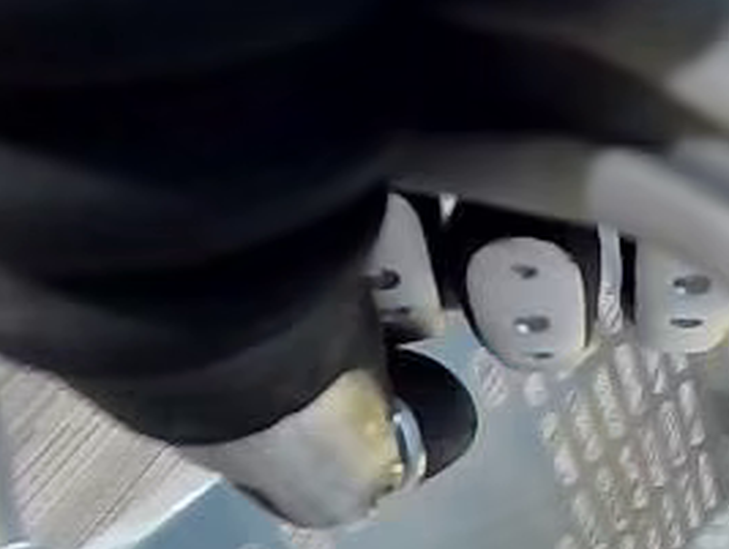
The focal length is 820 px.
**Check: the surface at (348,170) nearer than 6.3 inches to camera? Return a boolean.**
true

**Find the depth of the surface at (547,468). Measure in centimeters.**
25.2 centimeters

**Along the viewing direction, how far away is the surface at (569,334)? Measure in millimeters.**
99 millimeters

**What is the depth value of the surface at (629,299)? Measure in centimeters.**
10.1 centimeters

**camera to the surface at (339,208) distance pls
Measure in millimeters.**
69 millimeters

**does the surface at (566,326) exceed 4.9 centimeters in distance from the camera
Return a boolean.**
true

